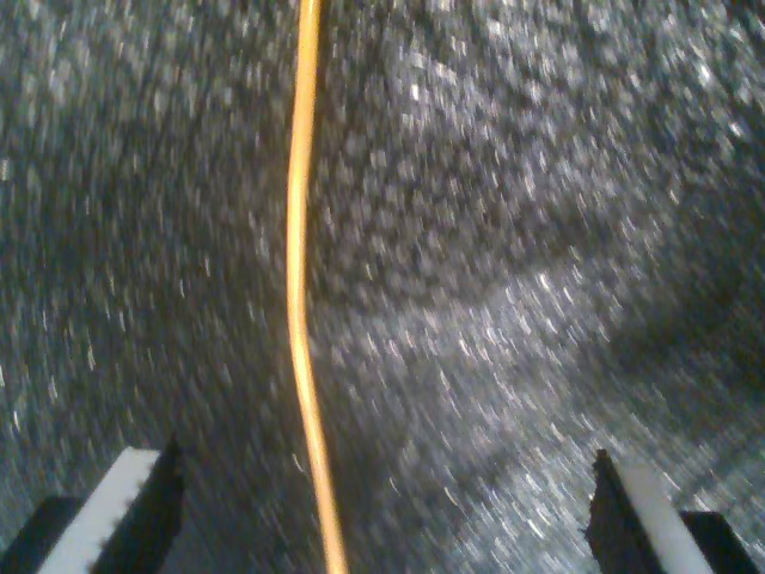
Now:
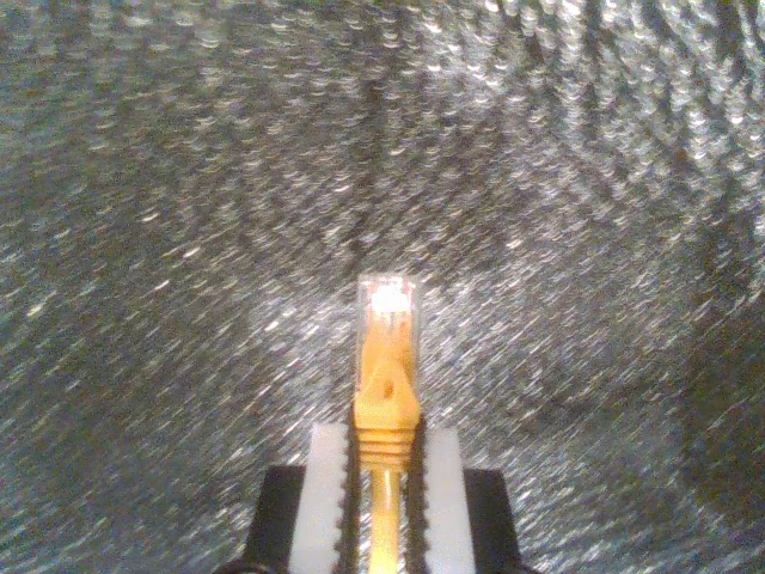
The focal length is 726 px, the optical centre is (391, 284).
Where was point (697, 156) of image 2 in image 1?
[597, 20]
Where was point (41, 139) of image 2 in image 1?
out of view
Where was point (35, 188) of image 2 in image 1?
out of view
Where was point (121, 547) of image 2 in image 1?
out of view
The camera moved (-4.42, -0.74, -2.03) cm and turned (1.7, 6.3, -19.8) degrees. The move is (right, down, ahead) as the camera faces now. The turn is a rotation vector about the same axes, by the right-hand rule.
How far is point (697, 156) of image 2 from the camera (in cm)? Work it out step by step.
Match in image 1: (597, 20)
Lens distortion: small
Without the rotation = (597, 20) rotated by (-1.7, -6.3, 19.8) degrees = (583, 120)
Disparity in x = 583 - 697 = -114 px
Pixels from centre = 583 - 391 = 192 px
Depth = (focal length * move right - pixels from centre * move ahead) / disparity = (726 * (-4.42) - 192 * (-2.03)) / (-114) = (-3208.92 - (-389.76)) / (-114) = -2819.16 / (-114) = 24.7 cm
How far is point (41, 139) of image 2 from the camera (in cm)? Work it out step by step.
Match in image 1: out of view, so can't triangulate
Estimated depth ≈ 24.1 cm
